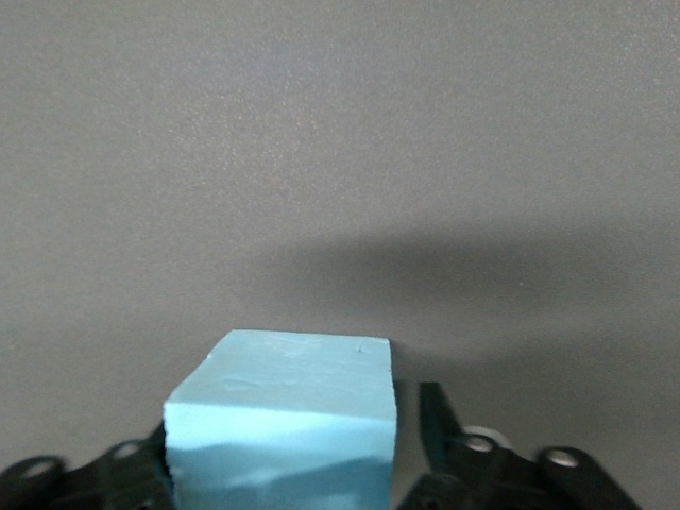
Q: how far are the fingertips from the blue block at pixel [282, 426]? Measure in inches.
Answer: The gap from the gripper tips to the blue block at pixel [282, 426] is around 2.6 in.
